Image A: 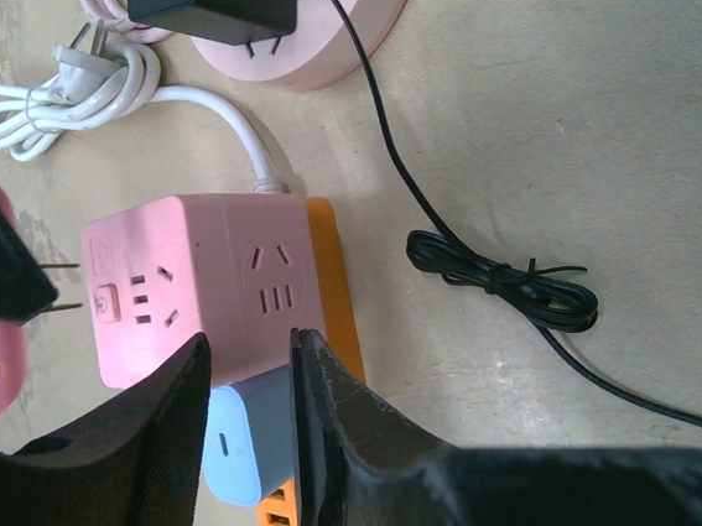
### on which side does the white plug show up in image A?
left

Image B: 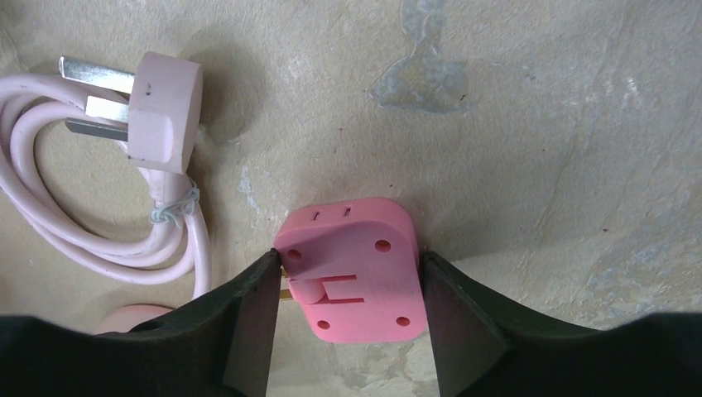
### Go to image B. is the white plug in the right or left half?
left

